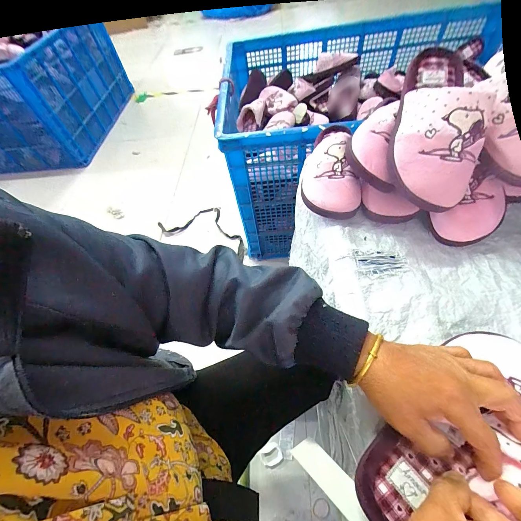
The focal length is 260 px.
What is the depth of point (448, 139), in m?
0.321
